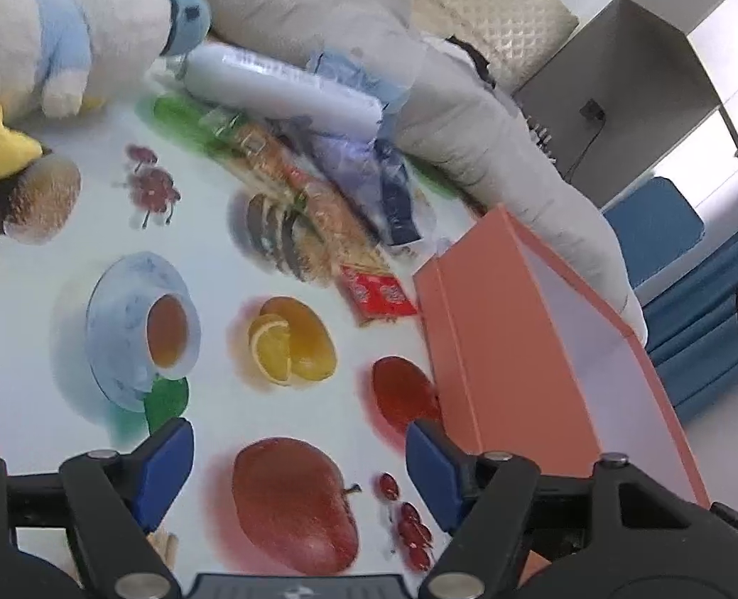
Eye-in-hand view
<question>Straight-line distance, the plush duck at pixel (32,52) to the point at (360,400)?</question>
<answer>about 302 mm</answer>
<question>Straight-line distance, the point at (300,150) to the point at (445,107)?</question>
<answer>about 307 mm</answer>
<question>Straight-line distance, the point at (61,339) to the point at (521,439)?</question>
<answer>about 295 mm</answer>
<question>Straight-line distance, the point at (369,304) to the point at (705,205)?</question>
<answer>about 2167 mm</answer>
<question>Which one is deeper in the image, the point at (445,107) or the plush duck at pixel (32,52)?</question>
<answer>the point at (445,107)</answer>
